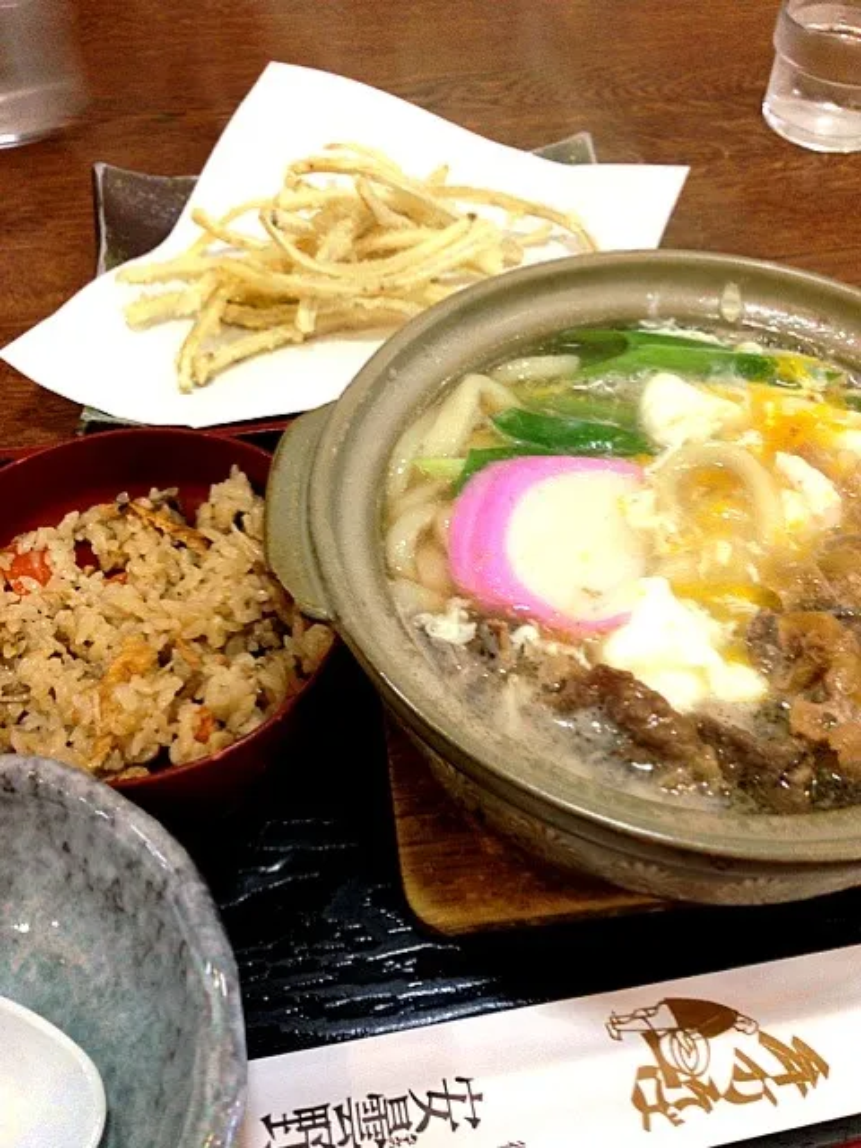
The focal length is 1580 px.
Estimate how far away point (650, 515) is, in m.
0.418
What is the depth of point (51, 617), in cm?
44.4
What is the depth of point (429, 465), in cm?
42.9
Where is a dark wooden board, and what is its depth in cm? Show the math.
Pixel: (479, 865)
Opposite edges: (393, 808), (669, 908)
Apparent size = √((669 - 393)² + (908 - 808)²) = 294 px
True size ≈ 7.5 cm
Depth = focal length × true size / apparent size = 1580 × 7.5 / 294 = 40.3 cm
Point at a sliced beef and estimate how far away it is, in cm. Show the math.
Pixel: (643, 721)
Opposite edges: (571, 675), (721, 775)
Apparent size = √((721 - 571)² + (775 - 675)²) = 180 px
True size ≈ 4.3 cm
Depth = focal length × true size / apparent size = 1580 × 4.3 / 180 = 37.7 cm
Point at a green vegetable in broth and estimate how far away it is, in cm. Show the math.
Pixel: (689, 357)
Opposite edges: (553, 343), (840, 375)
Apparent size = √((840 - 553)² + (375 - 343)²) = 289 px
True size ≈ 8.4 cm
Depth = focal length × true size / apparent size = 1580 × 8.4 / 289 = 45.9 cm
